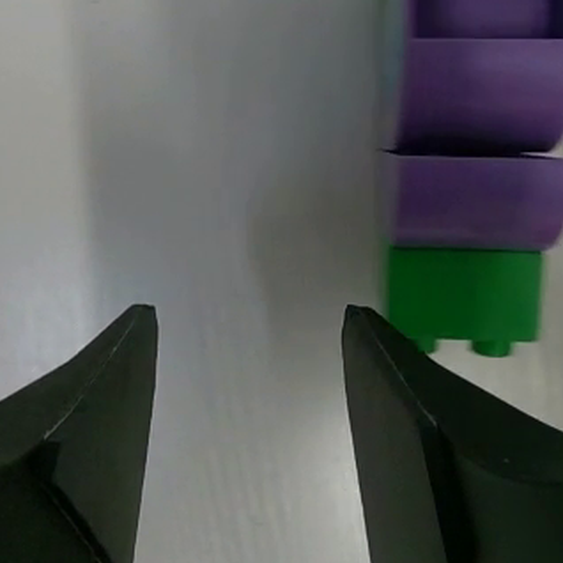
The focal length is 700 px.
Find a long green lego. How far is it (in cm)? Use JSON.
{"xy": [447, 294], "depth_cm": 14.0}
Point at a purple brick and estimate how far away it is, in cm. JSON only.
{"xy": [462, 202], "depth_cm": 12.7}
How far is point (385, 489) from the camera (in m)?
0.104
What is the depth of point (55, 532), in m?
0.075
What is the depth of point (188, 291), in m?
0.195
